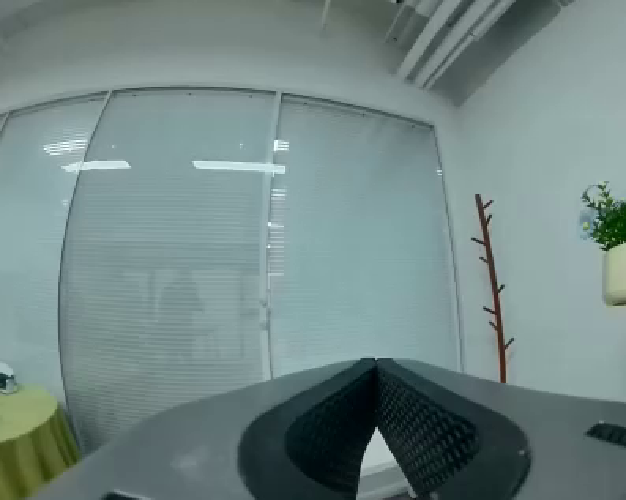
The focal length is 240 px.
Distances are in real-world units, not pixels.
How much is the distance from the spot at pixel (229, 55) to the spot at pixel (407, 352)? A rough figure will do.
1.96m
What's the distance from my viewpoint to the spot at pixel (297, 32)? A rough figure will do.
1.29m
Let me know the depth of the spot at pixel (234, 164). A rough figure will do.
1.12m
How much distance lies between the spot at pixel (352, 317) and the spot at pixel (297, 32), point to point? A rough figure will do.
1.83m
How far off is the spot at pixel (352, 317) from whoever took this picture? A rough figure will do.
1.09m
